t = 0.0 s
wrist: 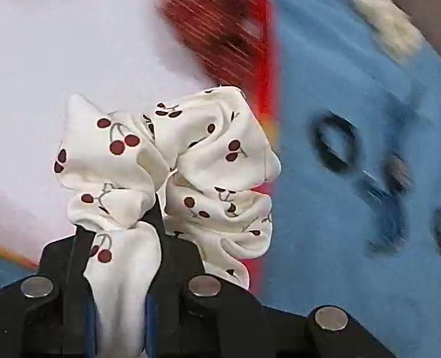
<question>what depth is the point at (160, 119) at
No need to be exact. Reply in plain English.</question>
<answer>I'd estimate 0.11 m.</answer>
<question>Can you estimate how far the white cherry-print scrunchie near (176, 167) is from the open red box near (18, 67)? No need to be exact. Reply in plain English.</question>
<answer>They're about 0.16 m apart.</answer>
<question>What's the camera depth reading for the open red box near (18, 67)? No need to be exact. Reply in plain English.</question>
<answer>0.21 m or so.</answer>
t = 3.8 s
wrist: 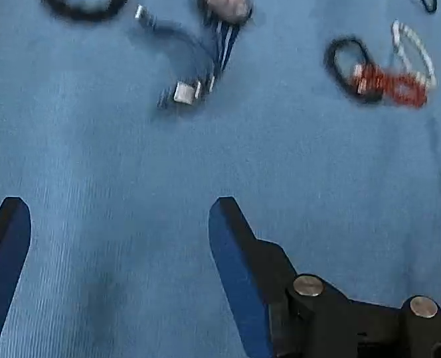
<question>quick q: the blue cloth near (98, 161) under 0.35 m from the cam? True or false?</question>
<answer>True</answer>
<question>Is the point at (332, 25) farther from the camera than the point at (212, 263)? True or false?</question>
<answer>True</answer>
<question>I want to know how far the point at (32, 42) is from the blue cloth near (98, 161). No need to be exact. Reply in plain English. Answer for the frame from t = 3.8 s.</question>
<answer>That's roughly 0.08 m.</answer>
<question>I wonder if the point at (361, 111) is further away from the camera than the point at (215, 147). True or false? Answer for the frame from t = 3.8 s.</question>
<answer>True</answer>
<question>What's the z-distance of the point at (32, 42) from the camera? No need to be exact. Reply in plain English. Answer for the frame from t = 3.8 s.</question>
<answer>Depth: 0.20 m.</answer>
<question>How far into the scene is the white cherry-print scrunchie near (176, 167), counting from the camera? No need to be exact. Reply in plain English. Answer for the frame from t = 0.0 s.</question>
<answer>It's roughly 0.11 m from the lens.</answer>
